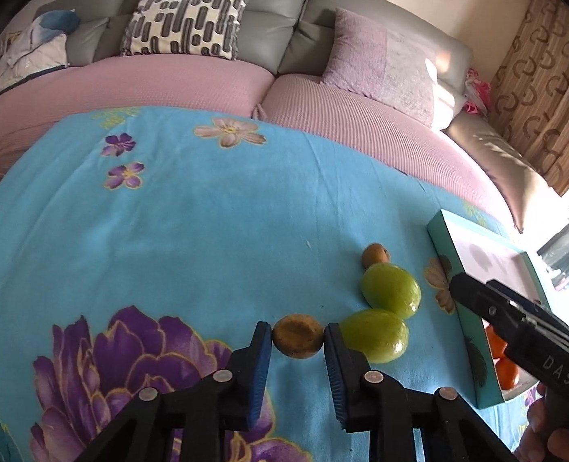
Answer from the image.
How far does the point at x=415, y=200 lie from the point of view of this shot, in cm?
31.0 cm

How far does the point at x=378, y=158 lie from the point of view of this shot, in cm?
40.8 cm

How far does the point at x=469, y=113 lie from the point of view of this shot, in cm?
79.5 cm

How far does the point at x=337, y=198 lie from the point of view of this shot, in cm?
25.5 cm

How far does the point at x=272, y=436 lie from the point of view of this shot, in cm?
10.1 cm

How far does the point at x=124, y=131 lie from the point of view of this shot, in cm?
23.9 cm

